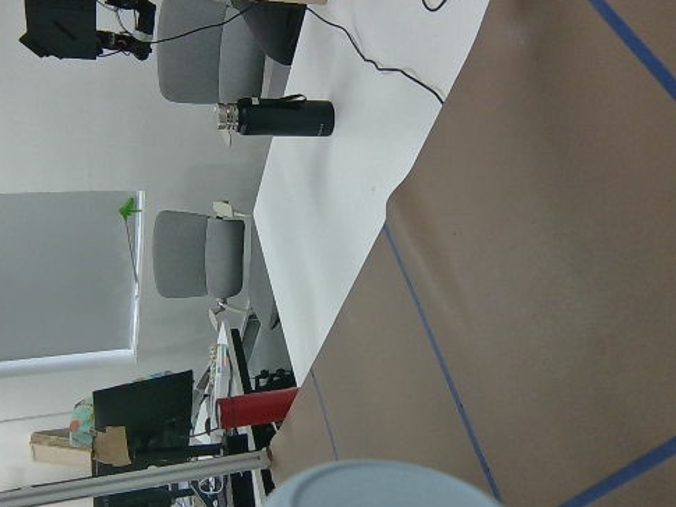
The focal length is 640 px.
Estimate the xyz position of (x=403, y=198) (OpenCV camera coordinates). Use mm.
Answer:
(80, -68, 795)

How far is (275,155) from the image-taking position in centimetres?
161.4

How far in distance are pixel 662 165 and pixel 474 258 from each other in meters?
0.241

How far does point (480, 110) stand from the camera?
2.107ft

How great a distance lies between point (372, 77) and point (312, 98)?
29.3 centimetres

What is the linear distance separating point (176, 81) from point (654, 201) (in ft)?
7.806

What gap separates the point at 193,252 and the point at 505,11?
2.621 metres

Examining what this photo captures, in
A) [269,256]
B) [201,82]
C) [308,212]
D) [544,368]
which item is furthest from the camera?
[201,82]

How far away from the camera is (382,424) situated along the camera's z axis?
0.897m

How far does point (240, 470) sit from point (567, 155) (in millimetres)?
1100

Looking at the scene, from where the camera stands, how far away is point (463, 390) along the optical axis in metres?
0.705

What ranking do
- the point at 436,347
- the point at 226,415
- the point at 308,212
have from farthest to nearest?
the point at 308,212, the point at 226,415, the point at 436,347

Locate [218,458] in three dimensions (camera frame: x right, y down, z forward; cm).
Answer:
(-25.8, 44.3, 138.8)

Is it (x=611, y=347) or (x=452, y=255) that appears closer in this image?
(x=611, y=347)

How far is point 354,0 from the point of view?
3.736 ft

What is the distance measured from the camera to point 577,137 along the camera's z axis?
524mm

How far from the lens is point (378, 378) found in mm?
902

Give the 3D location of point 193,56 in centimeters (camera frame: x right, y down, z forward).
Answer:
(-58.0, -79.0, 255.2)

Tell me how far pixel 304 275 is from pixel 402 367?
0.659 metres

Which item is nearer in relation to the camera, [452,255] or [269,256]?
[452,255]

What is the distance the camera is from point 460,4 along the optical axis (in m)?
0.841

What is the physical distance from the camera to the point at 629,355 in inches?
19.36

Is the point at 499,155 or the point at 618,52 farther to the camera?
the point at 499,155
